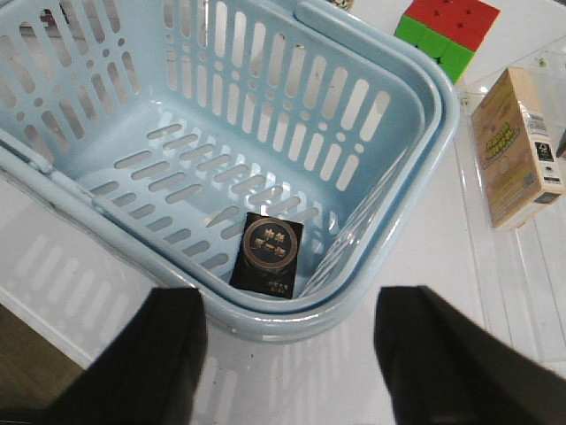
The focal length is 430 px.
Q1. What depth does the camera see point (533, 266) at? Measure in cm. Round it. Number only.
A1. 45

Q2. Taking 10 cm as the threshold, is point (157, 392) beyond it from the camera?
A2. Nope

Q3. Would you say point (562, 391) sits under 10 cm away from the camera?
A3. Yep

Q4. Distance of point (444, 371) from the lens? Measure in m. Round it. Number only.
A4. 0.08

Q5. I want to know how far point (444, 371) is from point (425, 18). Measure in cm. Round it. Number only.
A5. 48

